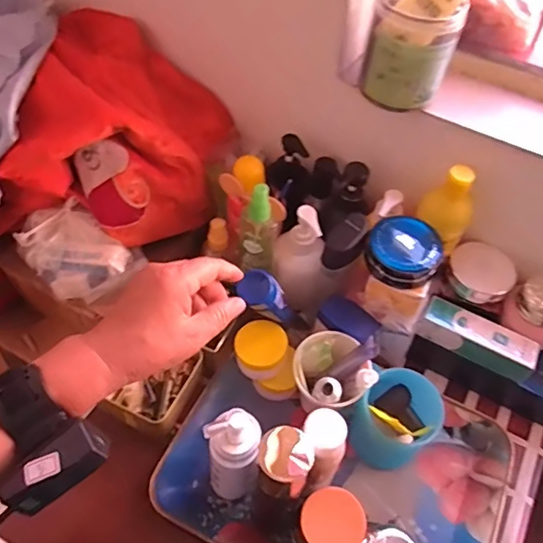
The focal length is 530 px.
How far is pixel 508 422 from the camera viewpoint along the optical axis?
0.610 meters

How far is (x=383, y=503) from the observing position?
1.819ft

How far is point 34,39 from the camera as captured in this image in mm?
569

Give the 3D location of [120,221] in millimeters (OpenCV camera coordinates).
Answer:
(-178, -59, 621)

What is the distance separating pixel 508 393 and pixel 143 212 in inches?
18.76

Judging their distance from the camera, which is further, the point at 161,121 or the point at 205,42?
the point at 205,42

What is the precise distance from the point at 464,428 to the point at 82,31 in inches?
24.99

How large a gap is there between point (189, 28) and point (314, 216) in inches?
20.97

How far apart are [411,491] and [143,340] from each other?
1.173 feet

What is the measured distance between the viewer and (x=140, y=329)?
1.247 ft

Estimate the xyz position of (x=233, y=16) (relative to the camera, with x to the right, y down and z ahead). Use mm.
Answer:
(-68, -449, 929)

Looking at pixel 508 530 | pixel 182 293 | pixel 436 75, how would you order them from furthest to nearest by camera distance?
pixel 508 530
pixel 436 75
pixel 182 293

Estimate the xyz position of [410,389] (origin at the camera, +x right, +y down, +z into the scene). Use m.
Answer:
(0.144, 0.122, 0.545)

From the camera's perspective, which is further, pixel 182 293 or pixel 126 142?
pixel 126 142

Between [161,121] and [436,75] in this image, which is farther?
[161,121]

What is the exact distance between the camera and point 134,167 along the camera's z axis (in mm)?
594

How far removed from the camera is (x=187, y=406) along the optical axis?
59.6 cm

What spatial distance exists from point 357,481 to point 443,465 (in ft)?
0.324

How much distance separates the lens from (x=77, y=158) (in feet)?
1.904

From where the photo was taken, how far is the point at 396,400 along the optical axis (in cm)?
54.6

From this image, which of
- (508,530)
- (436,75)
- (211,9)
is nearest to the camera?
(436,75)

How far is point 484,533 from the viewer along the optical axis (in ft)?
1.727
